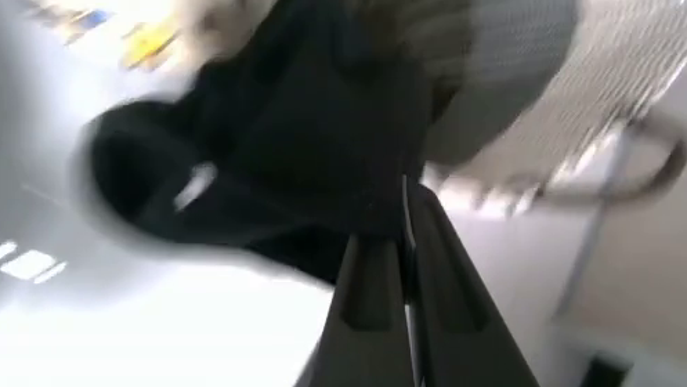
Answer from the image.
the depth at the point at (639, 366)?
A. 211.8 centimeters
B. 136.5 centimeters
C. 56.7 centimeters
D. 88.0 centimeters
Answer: D.
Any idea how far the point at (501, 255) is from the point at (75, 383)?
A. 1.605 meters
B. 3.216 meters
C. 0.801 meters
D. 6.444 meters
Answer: C.
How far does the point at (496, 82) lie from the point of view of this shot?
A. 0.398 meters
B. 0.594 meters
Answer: B.
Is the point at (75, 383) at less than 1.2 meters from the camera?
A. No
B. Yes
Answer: B.
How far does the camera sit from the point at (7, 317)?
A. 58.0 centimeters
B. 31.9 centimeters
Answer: A.
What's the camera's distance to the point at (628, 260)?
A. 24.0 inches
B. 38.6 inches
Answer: B.
